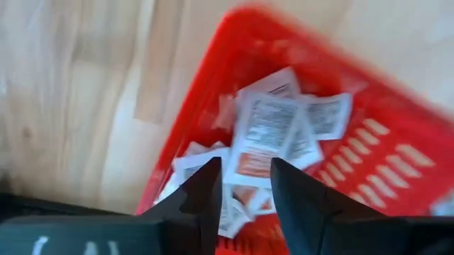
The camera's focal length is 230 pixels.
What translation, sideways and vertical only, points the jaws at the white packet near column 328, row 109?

right by 0.042 m, then up by 0.024 m

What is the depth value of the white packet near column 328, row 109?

approximately 0.120 m

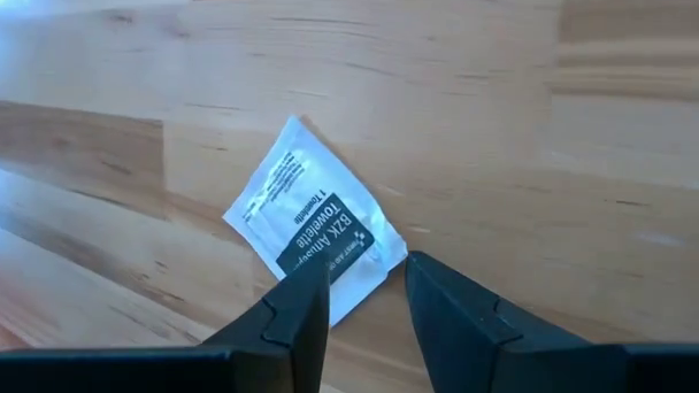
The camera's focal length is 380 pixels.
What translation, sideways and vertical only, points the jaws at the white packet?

left by 0.021 m, then up by 0.012 m

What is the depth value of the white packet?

approximately 0.117 m

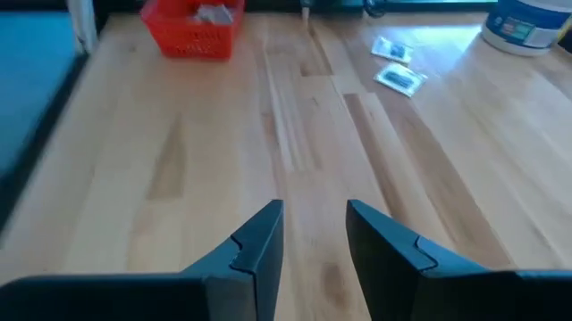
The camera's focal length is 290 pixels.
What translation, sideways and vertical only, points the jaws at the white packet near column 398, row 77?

right by 0.135 m, then up by 0.025 m

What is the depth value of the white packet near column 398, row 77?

approximately 0.395 m

